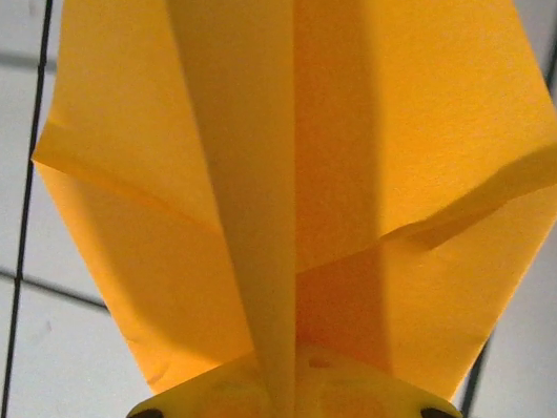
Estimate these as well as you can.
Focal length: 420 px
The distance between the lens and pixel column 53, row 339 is 192 millimetres.
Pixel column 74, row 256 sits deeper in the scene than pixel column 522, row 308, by 50 millimetres.
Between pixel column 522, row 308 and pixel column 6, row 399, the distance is 234 millimetres.
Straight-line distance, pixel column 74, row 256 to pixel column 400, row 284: 151 millimetres.
